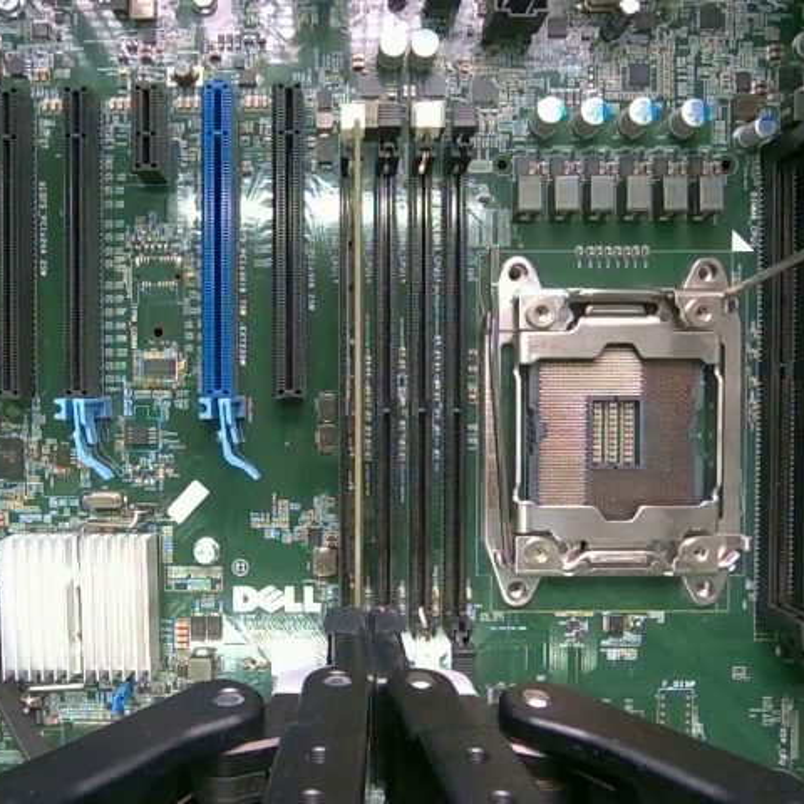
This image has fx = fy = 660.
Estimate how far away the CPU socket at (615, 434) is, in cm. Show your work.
Actual size: about 8.3 cm
Edge pixels: (615, 290), (615, 575)
Size in pixels = 575 - 290 = 285 px
Depth = focal length * actual size / size in pixels = 660 * 8.3 / 285 = 19.2 cm
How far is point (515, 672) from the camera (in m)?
0.20
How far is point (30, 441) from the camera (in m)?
0.20
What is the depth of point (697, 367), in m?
0.19
